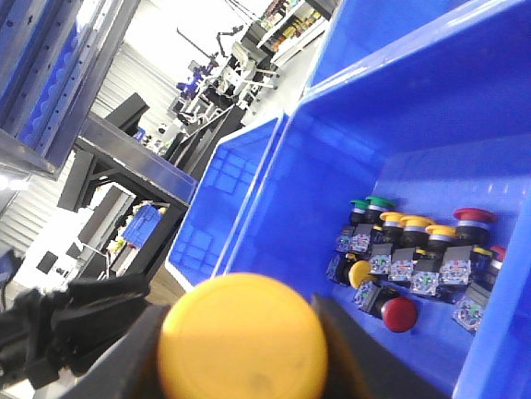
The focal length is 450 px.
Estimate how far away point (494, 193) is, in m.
0.453
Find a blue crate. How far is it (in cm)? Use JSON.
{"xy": [421, 125], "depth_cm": 53.0}
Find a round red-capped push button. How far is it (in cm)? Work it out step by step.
Position in the image: (398, 311)
Edges: (394, 299), (405, 330)
Size in pixels = sqrt((405 - 394)**2 + (330 - 299)**2) = 33 px
Actual size ~ 3.4 cm
Depth = focal length * actual size / size in pixels = 450 * 3.4 / 33 = 46.4 cm
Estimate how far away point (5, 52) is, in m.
0.470
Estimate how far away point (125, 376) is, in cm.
8.0
